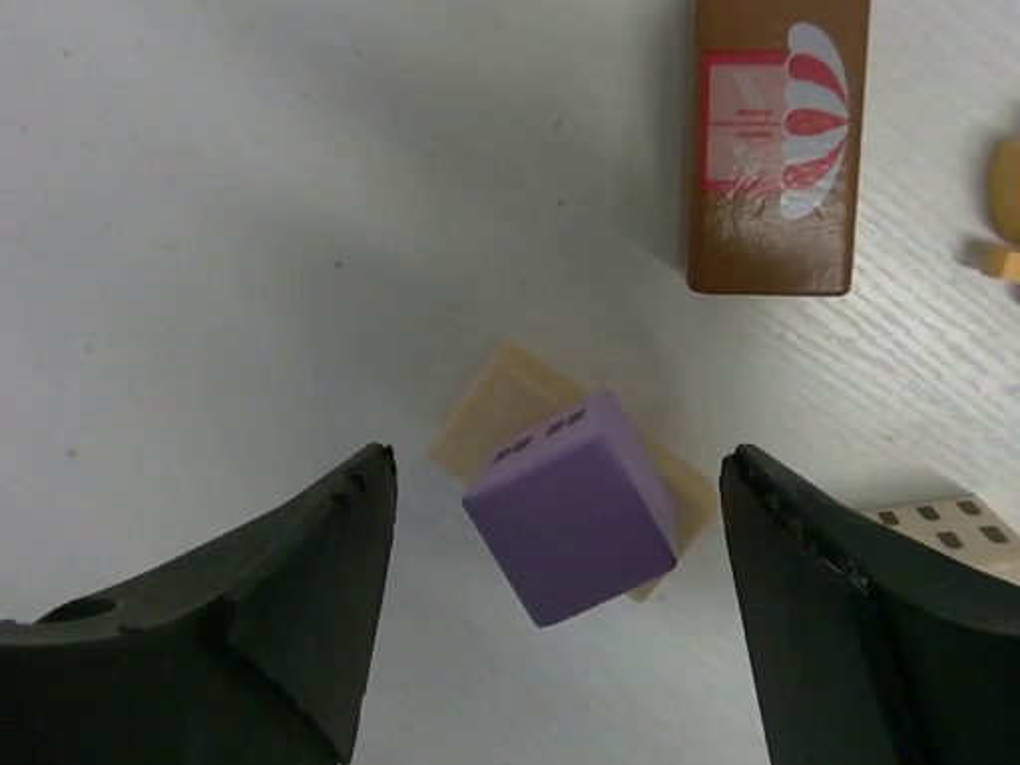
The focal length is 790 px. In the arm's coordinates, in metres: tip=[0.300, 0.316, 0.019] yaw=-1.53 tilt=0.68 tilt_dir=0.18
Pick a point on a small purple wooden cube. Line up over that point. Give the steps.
Small purple wooden cube: pixel (568, 507)
Spot straight below the gripper: (557, 461)
Offset right in the picture ≈ 0.003 m
Offset up in the picture ≈ -0.006 m
Picture right, in the arm's axes = (cos(yaw), sin(yaw)) = (cos(-1.53), sin(-1.53)) = (0.041, -0.999)
Picture up, in the arm's axes = (-sin(yaw), cos(yaw)) = (0.999, 0.041)
Move = offset right × picture right + offset up × picture up = 0.003 × (0.041, -0.999) + (-0.006) × (0.999, 0.041) = (-0.006, -0.003) m
New position = tip + move = (0.300, 0.316) + (-0.006, -0.003) = (0.294, 0.313) m
Length of the move = √((-0.006)² + (-0.003)²) = 0.007 m
Lined up already (within 0.02 m)? 0.007 < 0.02, so yes
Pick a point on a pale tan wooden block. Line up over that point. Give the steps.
Pale tan wooden block: pixel (520, 391)
Spot straight below the gripper: (557, 461)
Offset right in the picture ≈ -0.011 m
Offset up in the picture ≈ 0.008 m
Picture right, in the arm's axes = (cos(yaw), sin(yaw)) = (cos(-1.53), sin(-1.53)) = (0.041, -0.999)
Picture up, in the arm's axes = (-sin(yaw), cos(yaw)) = (0.999, 0.041)
Move = offset right × picture right + offset up × picture up = -0.011 × (0.041, -0.999) + 0.008 × (0.999, 0.041) = (0.008, 0.011) m
New position = tip + move = (0.300, 0.316) + (0.008, 0.011) = (0.308, 0.327) m
Length of the move = √(0.008² + 0.011²) = 0.014 m
Lined up already (within 0.02 m)? 0.014 < 0.02, so yes
